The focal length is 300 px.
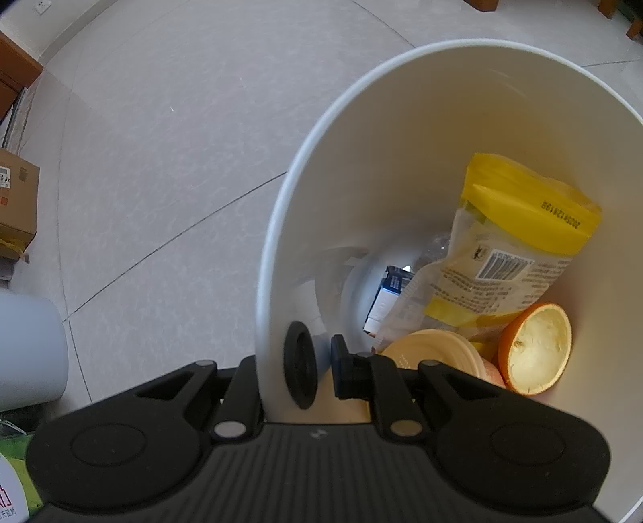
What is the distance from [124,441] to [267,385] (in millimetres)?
44

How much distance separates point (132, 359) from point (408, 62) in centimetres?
47.4

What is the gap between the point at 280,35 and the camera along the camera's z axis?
1.401 ft

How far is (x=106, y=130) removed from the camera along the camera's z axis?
0.45 metres

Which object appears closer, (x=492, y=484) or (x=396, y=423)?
(x=492, y=484)

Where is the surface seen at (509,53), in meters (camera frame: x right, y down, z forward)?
(0.082, -0.096, 0.081)

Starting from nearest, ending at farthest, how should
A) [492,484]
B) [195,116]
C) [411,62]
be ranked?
[492,484] → [411,62] → [195,116]

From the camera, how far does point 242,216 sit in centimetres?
37.8

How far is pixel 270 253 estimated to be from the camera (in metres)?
0.09

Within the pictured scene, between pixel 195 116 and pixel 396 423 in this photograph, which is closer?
pixel 396 423

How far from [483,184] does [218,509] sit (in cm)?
14.9

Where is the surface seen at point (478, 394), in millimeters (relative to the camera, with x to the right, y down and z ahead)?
(47, 35, 73)

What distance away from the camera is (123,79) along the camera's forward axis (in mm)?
478

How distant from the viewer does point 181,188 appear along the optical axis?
15.69 inches

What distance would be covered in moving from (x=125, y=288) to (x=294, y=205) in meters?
0.42

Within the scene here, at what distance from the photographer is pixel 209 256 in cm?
37.6

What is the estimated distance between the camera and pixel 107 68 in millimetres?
506

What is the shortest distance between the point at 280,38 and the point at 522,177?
1.746 feet

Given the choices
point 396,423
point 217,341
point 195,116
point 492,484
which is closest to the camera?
point 492,484

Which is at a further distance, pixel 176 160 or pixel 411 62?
pixel 176 160

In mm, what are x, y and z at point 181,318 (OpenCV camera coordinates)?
(-189, 59, 370)

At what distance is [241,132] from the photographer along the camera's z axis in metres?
0.40

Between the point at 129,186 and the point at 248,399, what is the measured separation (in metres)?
0.50
